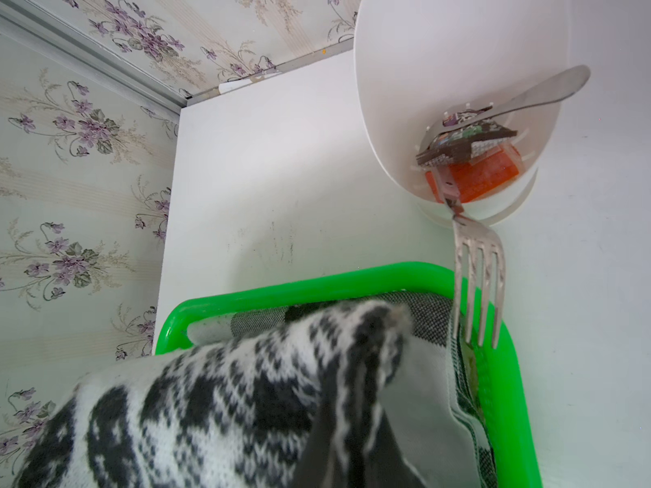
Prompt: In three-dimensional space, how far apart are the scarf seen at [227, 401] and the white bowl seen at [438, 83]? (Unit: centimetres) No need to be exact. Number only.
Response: 22

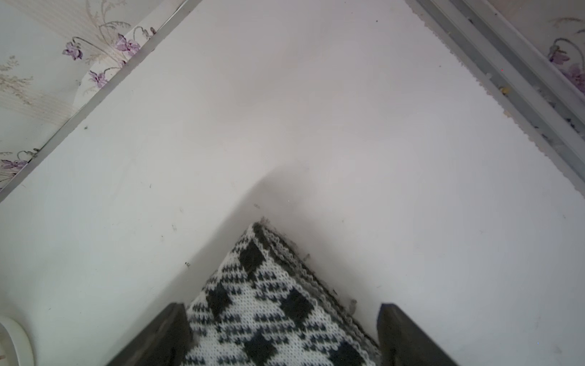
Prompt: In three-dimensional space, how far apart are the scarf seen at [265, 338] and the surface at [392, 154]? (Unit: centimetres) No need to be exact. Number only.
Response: 16

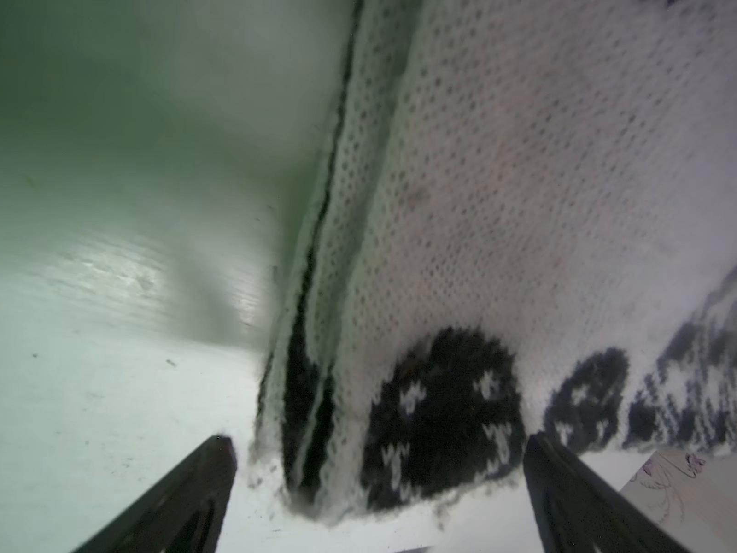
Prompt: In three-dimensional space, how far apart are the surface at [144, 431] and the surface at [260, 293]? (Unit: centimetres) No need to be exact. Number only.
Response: 7

